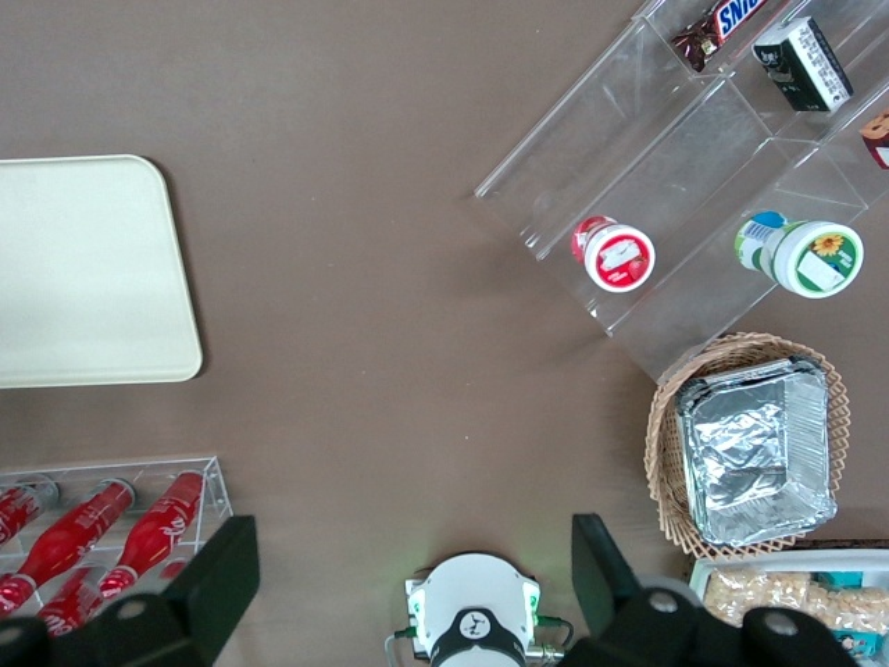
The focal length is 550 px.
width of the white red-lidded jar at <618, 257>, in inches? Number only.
1.9
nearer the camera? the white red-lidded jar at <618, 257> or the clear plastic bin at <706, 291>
white red-lidded jar
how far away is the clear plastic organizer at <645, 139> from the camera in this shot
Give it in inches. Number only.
22.8
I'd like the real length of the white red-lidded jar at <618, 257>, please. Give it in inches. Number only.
2.8
